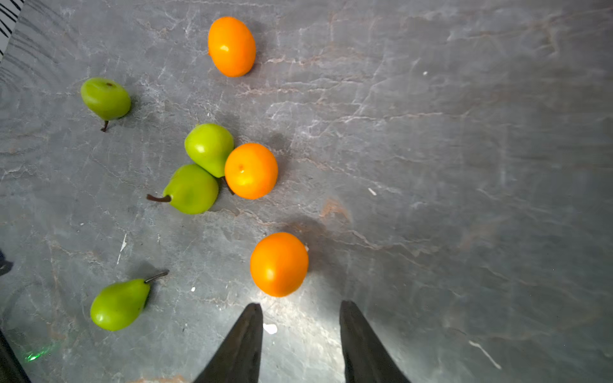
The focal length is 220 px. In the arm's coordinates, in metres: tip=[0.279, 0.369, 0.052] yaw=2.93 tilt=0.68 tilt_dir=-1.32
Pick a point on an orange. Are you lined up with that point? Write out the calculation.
Orange: pixel (279, 257)
Going straight down, the gripper lands at: (319, 286)
Offset right in the picture ~ -0.015 m
Offset up in the picture ~ 0.019 m
Picture right, in the arm's axes = (cos(yaw), sin(yaw)) = (cos(2.93), sin(2.93)) = (-0.978, 0.210)
Picture up, in the arm's axes = (-sin(yaw), cos(yaw)) = (-0.210, -0.978)
Move = offset right * picture right + offset up * picture up = -0.015 * (-0.978, 0.210) + 0.019 * (-0.210, -0.978) = (0.011, -0.022) m
New position = tip + move = (0.279, 0.369) + (0.011, -0.022) = (0.290, 0.347) m
Length of the move = sqrt(0.011**2 + (-0.022)**2) = 0.025 m
Lined up (within 0.02 m)? 0.025 >= 0.02, so no
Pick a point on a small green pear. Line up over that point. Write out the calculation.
Small green pear: pixel (118, 305)
Going straight down, the gripper lands at: (319, 286)
Offset right in the picture ~ -0.136 m
Offset up in the picture ~ -0.017 m
Picture right, in the arm's axes = (cos(yaw), sin(yaw)) = (cos(2.93), sin(2.93)) = (-0.978, 0.210)
Picture up, in the arm's axes = (-sin(yaw), cos(yaw)) = (-0.210, -0.978)
Move = offset right * picture right + offset up * picture up = -0.136 * (-0.978, 0.210) + (-0.017) * (-0.210, -0.978) = (0.137, -0.012) m
New position = tip + move = (0.279, 0.369) + (0.137, -0.012) = (0.416, 0.357) m
Length of the move = sqrt(0.137**2 + (-0.012)**2) = 0.138 m
Lined up to begin with (within 0.02 m)? 0.138 >= 0.02, so no
